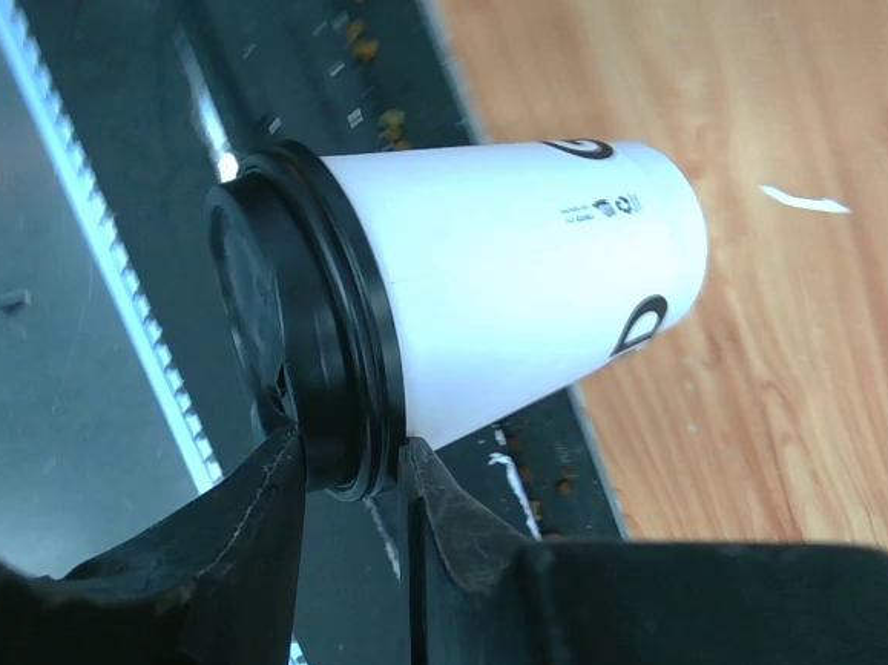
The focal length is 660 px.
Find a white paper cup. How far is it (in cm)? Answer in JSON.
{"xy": [539, 238], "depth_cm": 15.5}
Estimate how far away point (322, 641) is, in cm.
28.7
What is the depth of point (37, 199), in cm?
26.7
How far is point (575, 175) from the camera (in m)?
0.17
